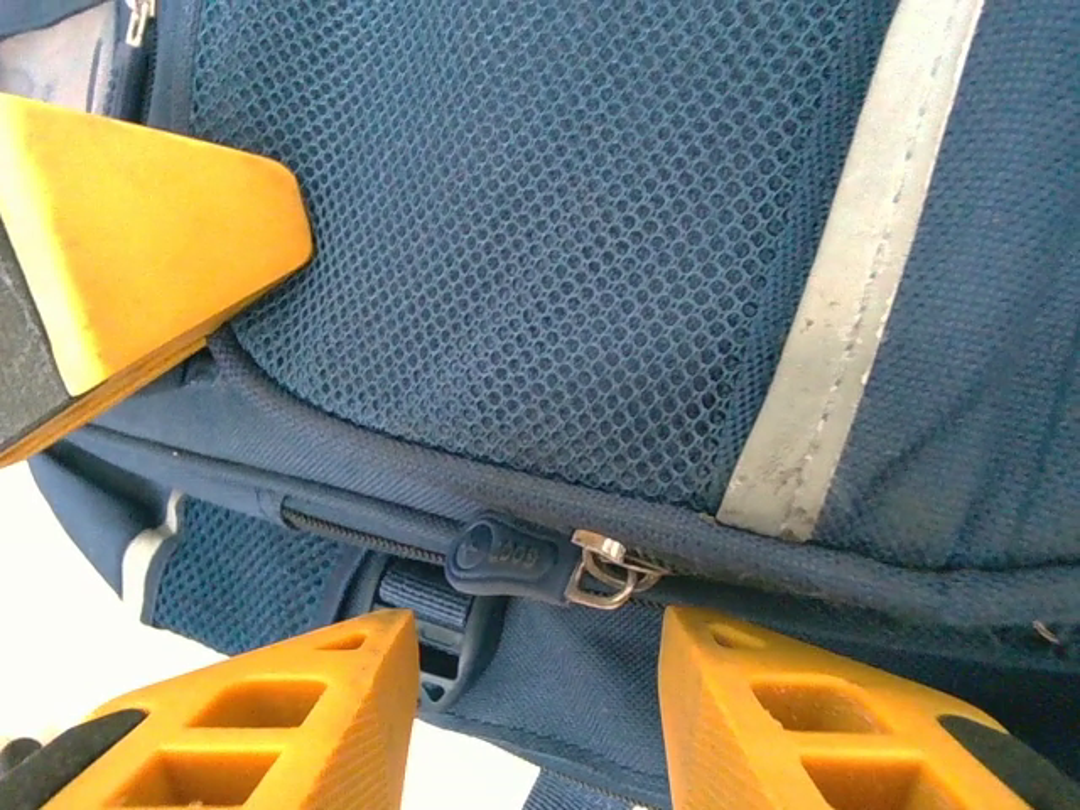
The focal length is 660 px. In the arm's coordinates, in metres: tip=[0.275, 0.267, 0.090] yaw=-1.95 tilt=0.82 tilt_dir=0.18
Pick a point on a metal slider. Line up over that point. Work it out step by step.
Metal slider: pixel (604, 571)
Going straight down, the gripper lands at: (589, 641)
Offset right in the picture ≈ 0.009 m
Offset up in the picture ≈ 0.012 m
Picture right, in the arm's axes = (cos(yaw), sin(yaw)) = (cos(-1.95), sin(-1.95)) = (-0.370, -0.929)
Picture up, in the arm's axes = (-sin(yaw), cos(yaw)) = (0.929, -0.370)
Move = offset right · picture right + offset up · picture up = 0.009 · (-0.370, -0.929) + 0.012 · (0.929, -0.370) = (0.008, -0.013) m
Goal = tip + move = (0.275, 0.267) + (0.008, -0.013) = (0.283, 0.254) m
Distance to move = √(0.008² + (-0.013)²) = 0.015 m
Lined up before moving (within 0.02 m)? 0.015 < 0.02, so yes
